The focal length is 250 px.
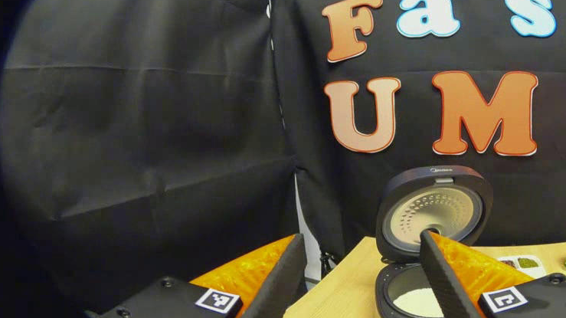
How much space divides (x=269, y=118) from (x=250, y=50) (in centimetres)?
36.7

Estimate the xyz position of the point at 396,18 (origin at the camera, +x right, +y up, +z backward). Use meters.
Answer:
(0.396, 0.610, -0.714)

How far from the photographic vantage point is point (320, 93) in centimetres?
104.5

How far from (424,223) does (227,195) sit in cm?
68.1

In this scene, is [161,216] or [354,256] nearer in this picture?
[161,216]

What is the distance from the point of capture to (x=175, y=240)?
71.4 centimetres

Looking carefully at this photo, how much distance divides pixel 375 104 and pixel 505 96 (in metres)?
0.484

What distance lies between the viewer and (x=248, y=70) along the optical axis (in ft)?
3.309

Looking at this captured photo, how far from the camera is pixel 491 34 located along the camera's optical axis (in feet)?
1.607

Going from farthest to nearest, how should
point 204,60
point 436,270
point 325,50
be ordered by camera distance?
point 325,50
point 204,60
point 436,270

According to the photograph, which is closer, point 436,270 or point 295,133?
point 436,270

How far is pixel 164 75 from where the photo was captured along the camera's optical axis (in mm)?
704

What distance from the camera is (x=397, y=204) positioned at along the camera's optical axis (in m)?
0.372

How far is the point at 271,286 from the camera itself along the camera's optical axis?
10.0cm

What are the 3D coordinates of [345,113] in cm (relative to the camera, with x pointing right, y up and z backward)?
(24.7, 21.1, -94.7)

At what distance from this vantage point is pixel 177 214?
0.730m

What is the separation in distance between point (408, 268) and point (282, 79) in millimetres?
1012

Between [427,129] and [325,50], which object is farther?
[325,50]

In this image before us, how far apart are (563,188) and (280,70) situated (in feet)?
4.347

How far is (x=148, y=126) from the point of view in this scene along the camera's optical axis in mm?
672

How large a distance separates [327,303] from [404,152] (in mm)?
637

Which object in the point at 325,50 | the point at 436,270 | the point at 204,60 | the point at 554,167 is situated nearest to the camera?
the point at 436,270

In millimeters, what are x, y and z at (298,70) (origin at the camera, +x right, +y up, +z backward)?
(54, 463, -1069)
